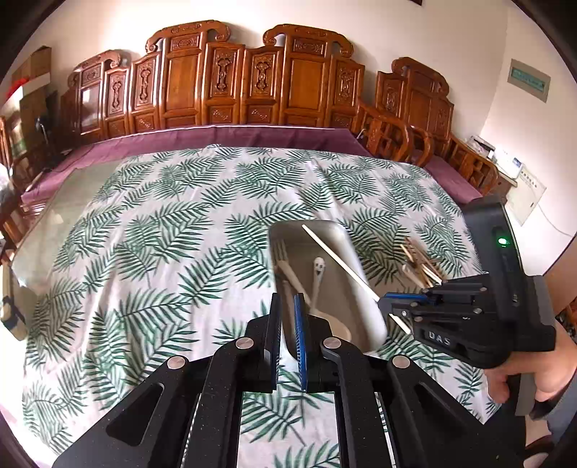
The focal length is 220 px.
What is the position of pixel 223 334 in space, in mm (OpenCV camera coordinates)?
(-83, 114, 258)

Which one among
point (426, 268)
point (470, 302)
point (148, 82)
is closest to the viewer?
point (470, 302)

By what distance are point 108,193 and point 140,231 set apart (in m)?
0.220

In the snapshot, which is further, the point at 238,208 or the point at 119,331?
the point at 238,208

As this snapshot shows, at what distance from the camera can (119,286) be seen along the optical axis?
0.271 metres

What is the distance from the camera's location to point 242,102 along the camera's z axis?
1030mm

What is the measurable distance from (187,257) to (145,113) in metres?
1.228

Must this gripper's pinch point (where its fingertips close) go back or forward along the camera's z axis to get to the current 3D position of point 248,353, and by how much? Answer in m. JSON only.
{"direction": "back", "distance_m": 0.056}

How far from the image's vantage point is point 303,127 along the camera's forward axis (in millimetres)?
1131

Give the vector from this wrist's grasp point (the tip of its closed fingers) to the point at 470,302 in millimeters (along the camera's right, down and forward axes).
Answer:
(169, 19, 18)

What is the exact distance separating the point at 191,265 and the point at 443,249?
1.715 ft

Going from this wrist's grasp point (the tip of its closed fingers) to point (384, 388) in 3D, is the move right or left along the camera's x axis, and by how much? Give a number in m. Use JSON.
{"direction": "right", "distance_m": 0.035}

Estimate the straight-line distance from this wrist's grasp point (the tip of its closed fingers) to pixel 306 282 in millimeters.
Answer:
197

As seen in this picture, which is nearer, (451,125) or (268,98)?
(268,98)

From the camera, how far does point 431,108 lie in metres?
1.107

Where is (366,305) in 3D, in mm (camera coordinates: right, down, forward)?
(107, 82, 282)

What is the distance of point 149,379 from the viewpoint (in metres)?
0.054

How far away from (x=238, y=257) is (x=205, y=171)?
28.9 cm

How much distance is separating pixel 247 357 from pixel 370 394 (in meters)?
0.046

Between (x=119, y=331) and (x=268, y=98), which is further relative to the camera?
(x=268, y=98)

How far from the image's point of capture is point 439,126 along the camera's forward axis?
1186mm

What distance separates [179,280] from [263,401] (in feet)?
0.672

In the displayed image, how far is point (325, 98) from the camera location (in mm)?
1068

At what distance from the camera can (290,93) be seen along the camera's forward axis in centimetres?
103.9

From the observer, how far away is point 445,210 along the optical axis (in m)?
0.548

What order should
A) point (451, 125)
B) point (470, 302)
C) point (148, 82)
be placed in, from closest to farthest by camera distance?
point (470, 302) → point (148, 82) → point (451, 125)

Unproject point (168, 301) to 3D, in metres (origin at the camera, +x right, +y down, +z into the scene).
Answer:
(-0.170, 0.080, 0.274)
